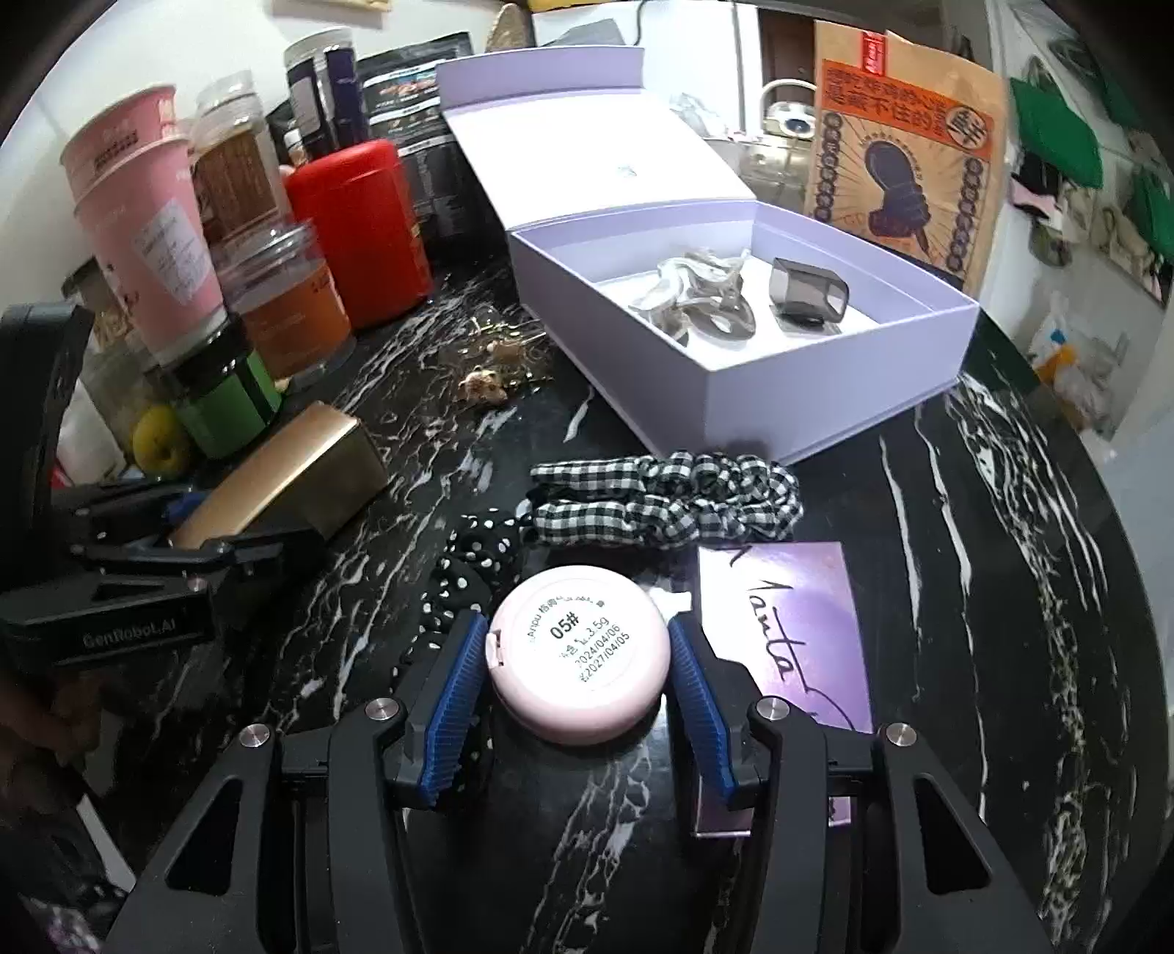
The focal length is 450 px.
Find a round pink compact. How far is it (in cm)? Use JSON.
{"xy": [580, 654], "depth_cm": 10.8}
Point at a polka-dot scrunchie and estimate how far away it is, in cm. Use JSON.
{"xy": [470, 566], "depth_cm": 13.0}
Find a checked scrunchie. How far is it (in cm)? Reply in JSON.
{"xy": [668, 500], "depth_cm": 14.2}
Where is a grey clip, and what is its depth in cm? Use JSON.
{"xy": [808, 290], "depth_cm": 22.6}
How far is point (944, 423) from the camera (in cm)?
18.4
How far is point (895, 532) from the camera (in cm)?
14.7
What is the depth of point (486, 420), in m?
0.218
